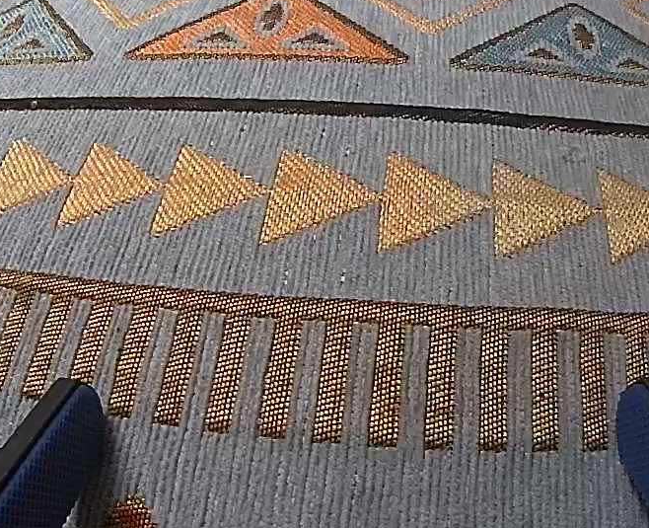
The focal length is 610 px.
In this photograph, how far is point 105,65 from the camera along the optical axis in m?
0.17

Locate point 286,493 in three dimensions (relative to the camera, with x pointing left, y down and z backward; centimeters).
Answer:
(0.7, 4.2, -10.5)

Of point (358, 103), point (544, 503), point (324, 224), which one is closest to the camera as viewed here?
point (544, 503)

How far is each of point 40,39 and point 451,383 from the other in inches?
6.67

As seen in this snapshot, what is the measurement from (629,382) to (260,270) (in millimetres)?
81

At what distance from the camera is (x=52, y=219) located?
0.460 feet

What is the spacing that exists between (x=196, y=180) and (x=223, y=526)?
81mm

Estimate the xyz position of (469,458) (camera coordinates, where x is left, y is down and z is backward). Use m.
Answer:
(-0.026, 0.036, -0.106)

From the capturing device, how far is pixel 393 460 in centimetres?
10.7

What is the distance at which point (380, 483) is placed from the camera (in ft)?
0.34

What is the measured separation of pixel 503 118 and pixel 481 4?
0.05 metres

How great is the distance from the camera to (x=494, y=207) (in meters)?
0.14

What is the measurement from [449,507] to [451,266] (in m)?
0.05

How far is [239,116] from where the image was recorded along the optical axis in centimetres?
15.5

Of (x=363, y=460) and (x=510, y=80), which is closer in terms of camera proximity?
(x=363, y=460)

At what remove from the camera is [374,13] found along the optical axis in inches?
6.98

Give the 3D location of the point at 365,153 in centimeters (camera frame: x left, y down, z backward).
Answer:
(-1.0, -2.7, -14.6)

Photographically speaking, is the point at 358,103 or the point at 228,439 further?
the point at 358,103

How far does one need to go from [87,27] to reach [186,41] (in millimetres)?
41

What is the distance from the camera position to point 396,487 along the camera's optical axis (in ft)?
0.34

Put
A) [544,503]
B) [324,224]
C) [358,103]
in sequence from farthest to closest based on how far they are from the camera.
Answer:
[358,103], [324,224], [544,503]

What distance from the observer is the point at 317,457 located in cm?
10.8

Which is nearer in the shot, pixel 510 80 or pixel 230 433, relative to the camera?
pixel 230 433
